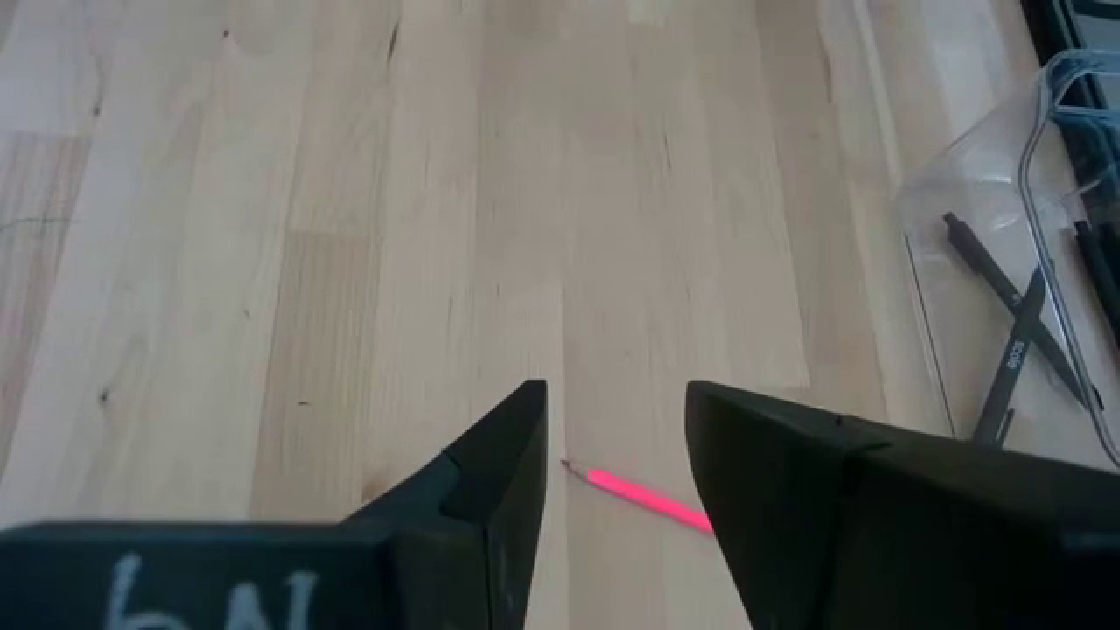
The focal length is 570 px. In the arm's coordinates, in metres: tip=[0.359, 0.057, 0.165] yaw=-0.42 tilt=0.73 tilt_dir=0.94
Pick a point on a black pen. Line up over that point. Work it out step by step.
Black pen: at (1028, 317)
Spot straight below the gripper: (509, 478)
Offset right in the image ≈ 0.338 m
Offset up in the image ≈ 0.107 m
Image right, in the arm's axes = (cos(yaw), sin(yaw)) = (cos(-0.42), sin(-0.42)) = (0.913, -0.408)
Image up, in the arm's axes = (-sin(yaw), cos(yaw)) = (0.408, 0.913)
Move = offset right × image right + offset up × image up = 0.338 × (0.913, -0.408) + 0.107 × (0.408, 0.913) = (0.352, -0.040) m
Goal = tip + move = (0.359, 0.057) + (0.352, -0.040) = (0.711, 0.017) m
Length of the move = √(0.352² + (-0.040)²) = 0.354 m
Lined up to begin with (within 0.02 m)? 0.354 ≥ 0.02, so no
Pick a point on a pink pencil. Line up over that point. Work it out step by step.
Pink pencil: at (608, 482)
Spot straight below the gripper: (509, 478)
Offset right in the image ≈ 0.049 m
Offset up in the image ≈ -0.001 m
Image right, in the arm's axes = (cos(yaw), sin(yaw)) = (cos(-0.42), sin(-0.42)) = (0.913, -0.408)
Image up, in the arm's axes = (-sin(yaw), cos(yaw)) = (0.408, 0.913)
Move = offset right × image right + offset up × image up = 0.049 × (0.913, -0.408) + (-0.001) × (0.408, 0.913) = (0.044, -0.021) m
Goal = tip + move = (0.359, 0.057) + (0.044, -0.021) = (0.403, 0.036) m
Length of the move = √(0.044² + (-0.021)²) = 0.049 m
Lined up to begin with (within 0.02 m)? 0.049 ≥ 0.02, so no
